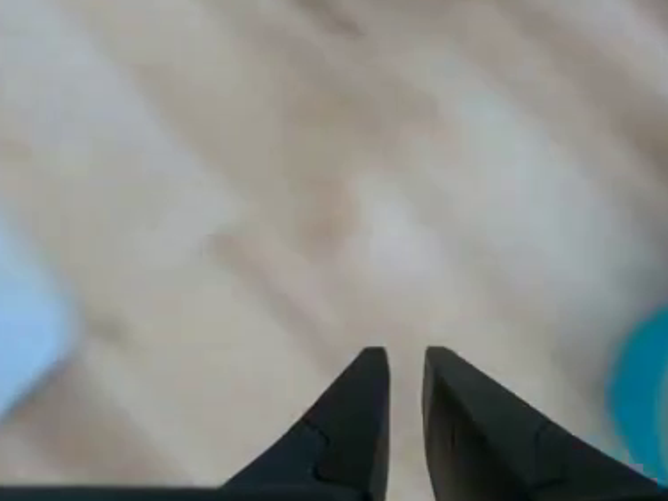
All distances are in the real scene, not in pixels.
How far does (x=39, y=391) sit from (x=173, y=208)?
92 millimetres

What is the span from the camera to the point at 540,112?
0.754 feet

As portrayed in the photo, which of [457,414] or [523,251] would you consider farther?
[523,251]

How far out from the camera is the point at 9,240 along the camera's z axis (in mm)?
239

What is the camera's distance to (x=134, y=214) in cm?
23.9

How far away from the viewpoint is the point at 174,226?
23.7 cm

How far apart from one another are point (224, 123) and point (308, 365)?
0.105 meters

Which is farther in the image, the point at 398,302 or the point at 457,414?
the point at 398,302

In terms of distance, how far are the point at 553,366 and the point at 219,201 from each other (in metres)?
0.148

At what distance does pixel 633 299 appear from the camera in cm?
21.8

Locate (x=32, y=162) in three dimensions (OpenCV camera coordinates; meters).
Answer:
(-0.126, -0.037, 0.244)

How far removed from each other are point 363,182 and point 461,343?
0.075 metres

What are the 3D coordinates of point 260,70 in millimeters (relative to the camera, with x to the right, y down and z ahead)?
(-30, -75, 242)

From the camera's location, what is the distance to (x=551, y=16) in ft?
0.766

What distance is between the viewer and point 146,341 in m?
0.232

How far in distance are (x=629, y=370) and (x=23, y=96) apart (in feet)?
0.879

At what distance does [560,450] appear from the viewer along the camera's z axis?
0.064 metres

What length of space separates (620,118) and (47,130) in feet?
0.774

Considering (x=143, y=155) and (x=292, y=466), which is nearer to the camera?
(x=292, y=466)

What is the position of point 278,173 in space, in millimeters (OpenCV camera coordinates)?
(-23, -31, 236)

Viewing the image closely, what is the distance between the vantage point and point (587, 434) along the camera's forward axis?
214mm
